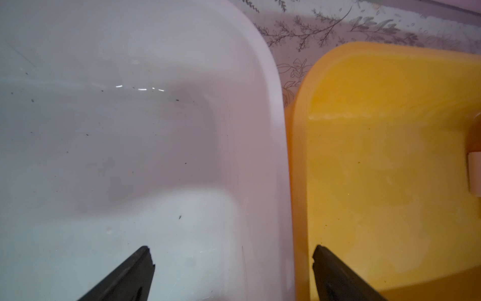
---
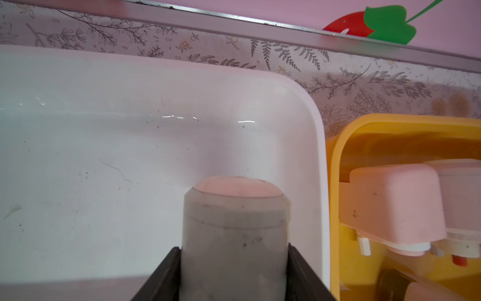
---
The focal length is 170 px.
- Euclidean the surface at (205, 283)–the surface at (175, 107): 164 millimeters
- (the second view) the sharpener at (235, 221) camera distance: 65 millimeters
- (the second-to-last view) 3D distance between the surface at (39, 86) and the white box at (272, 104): 166 millimeters
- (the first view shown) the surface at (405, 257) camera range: 180 millimeters
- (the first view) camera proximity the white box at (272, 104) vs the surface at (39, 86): The white box at (272, 104)
